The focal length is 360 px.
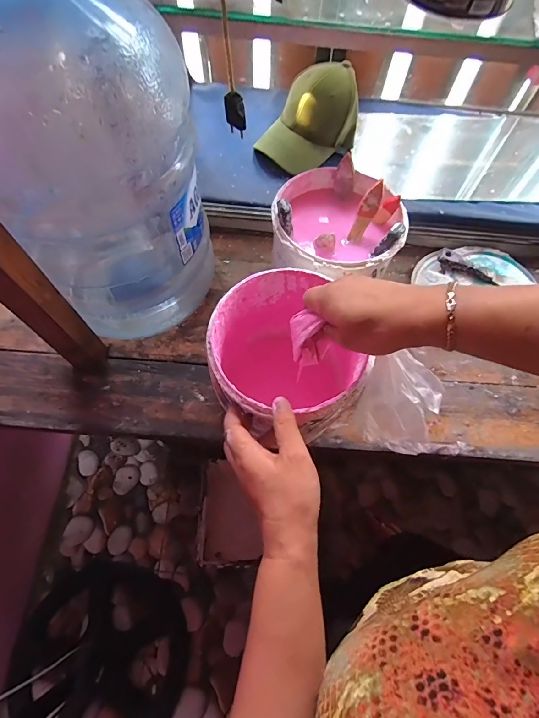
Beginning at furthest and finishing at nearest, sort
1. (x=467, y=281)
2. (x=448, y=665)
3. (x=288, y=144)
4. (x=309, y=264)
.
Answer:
(x=288, y=144)
(x=467, y=281)
(x=309, y=264)
(x=448, y=665)

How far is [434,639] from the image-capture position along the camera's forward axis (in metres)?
0.22

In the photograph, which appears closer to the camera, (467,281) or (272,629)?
(272,629)

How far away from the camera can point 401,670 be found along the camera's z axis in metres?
0.21

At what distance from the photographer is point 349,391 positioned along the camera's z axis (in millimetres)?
359

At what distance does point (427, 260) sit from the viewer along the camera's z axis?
0.62 metres

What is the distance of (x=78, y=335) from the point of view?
0.47m

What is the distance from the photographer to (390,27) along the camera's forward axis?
1.347 feet

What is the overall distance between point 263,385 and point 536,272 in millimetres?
537

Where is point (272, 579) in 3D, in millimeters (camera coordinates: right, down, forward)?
(2, 164, 265)

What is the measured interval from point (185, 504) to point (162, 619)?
0.947 feet

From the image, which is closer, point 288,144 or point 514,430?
point 514,430

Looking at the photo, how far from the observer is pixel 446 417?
538mm

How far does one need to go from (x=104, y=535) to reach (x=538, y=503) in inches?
51.57

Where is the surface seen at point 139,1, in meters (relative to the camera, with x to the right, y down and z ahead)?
(-0.114, -0.315, 0.314)

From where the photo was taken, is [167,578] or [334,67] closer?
[334,67]

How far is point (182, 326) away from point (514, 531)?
1161mm

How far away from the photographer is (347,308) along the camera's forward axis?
29.5 centimetres

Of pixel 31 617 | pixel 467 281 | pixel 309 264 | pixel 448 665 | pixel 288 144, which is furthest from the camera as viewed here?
pixel 31 617

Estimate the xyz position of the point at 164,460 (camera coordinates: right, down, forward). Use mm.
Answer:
(-332, 321, 1131)

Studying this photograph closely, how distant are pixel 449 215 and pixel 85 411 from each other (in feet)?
2.25

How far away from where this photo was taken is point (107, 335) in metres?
0.56

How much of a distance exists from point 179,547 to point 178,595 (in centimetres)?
11.6
